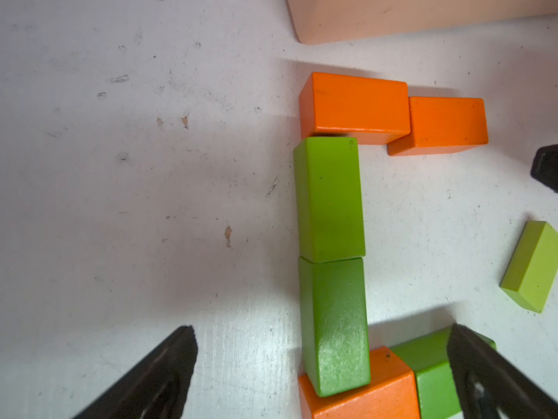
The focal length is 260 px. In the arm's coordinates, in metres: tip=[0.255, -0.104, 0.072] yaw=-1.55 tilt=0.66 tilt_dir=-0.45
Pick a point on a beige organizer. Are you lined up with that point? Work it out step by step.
Beige organizer: pixel (350, 0)
Where the gripper would land if it went straight down: (285, 298)
Gap right in the picture ≈ 0.022 m
Gap up in the picture ≈ 0.144 m
Picture right, in the arm's axes = (cos(yaw), sin(yaw)) = (cos(-1.55), sin(-1.55)) = (0.021, -1.000)
Picture up, in the arm's axes = (-sin(yaw), cos(yaw)) = (1.000, 0.021)
Move = gap right × picture right + gap up × picture up = 0.022 × (0.021, -1.000) + 0.144 × (1.000, 0.021) = (0.144, -0.019) m
Target = tip + move = (0.255, -0.104) + (0.144, -0.019) = (0.399, -0.123) m
Length of the move = √(0.144² + (-0.019)²) = 0.145 m
Lined up (within 0.02 m)? 0.145 ≥ 0.02, so no
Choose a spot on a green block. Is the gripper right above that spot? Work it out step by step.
Green block: pixel (327, 159)
Where the gripper would land if it went straight down: (285, 298)
Gap right in the picture ≈ 0.014 m
Gap up in the picture ≈ 0.071 m
Picture right, in the arm's axes = (cos(yaw), sin(yaw)) = (cos(-1.55), sin(-1.55)) = (0.021, -1.000)
Picture up, in the arm's axes = (-sin(yaw), cos(yaw)) = (1.000, 0.021)
Move = gap right × picture right + gap up × picture up = 0.014 × (0.021, -1.000) + 0.071 × (1.000, 0.021) = (0.071, -0.013) m
Target = tip + move = (0.255, -0.104) + (0.071, -0.013) = (0.326, -0.117) m
Length of the move = √(0.071² + (-0.013)²) = 0.072 m
Lined up (within 0.02 m)? 0.072 ≥ 0.02, so no
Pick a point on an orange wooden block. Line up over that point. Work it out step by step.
Orange wooden block: pixel (449, 121)
Where the gripper would land if it went straight down: (285, 298)
Gap right in the picture ≈ 0.092 m
Gap up in the picture ≈ 0.097 m
Picture right, in the arm's axes = (cos(yaw), sin(yaw)) = (cos(-1.55), sin(-1.55)) = (0.021, -1.000)
Picture up, in the arm's axes = (-sin(yaw), cos(yaw)) = (1.000, 0.021)
Move = gap right × picture right + gap up × picture up = 0.092 × (0.021, -1.000) + 0.097 × (1.000, 0.021) = (0.099, -0.090) m
Target = tip + move = (0.255, -0.104) + (0.099, -0.090) = (0.354, -0.194) m
Length of the move = √(0.099² + (-0.090)²) = 0.134 m
Lined up to begin with (within 0.02 m)? 0.134 ≥ 0.02, so no
